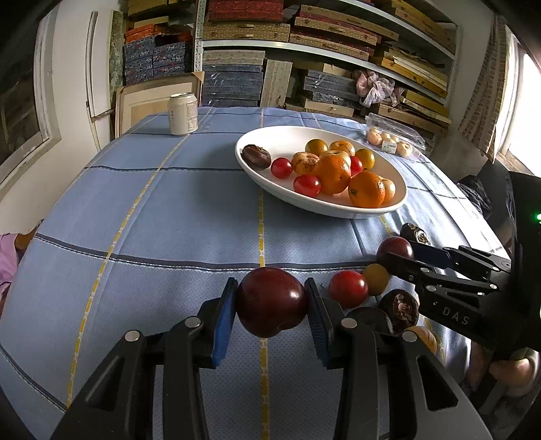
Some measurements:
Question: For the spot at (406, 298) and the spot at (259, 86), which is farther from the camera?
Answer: the spot at (259, 86)

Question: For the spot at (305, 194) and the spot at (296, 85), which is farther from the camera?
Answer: the spot at (296, 85)

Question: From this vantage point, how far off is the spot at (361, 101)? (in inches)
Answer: around 42.7 inches

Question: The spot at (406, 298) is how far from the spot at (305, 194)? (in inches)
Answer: around 5.8 inches

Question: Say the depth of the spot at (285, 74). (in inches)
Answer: around 42.2 inches

